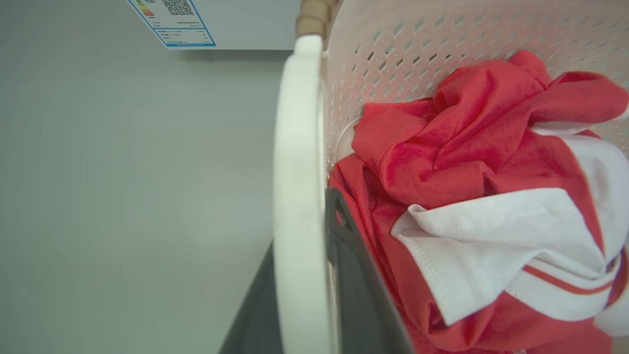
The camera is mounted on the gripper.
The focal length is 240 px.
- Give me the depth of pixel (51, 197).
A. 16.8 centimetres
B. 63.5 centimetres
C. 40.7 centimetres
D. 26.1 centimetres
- D.
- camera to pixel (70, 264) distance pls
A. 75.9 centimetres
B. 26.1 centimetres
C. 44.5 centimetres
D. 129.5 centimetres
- B.
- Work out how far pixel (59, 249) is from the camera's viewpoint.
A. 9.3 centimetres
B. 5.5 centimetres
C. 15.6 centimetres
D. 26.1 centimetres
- D.
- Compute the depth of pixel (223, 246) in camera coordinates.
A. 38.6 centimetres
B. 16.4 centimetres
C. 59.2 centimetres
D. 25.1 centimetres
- D.
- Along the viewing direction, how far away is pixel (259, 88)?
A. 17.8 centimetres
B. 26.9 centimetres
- B.
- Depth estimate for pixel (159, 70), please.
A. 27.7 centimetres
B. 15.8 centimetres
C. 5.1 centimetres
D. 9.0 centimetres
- A.
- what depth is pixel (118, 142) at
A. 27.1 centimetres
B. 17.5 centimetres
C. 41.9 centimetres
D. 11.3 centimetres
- A.
